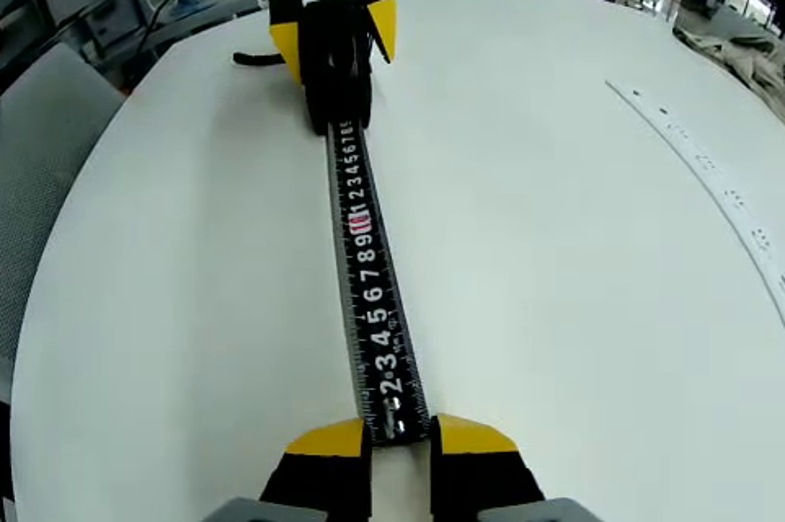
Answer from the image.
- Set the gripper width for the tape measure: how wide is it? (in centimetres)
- 2.5 centimeters
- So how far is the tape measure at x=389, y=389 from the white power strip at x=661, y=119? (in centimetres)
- About 34.0 centimeters, straight-line.
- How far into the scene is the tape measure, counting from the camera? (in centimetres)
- 11.9 centimeters, roughly.
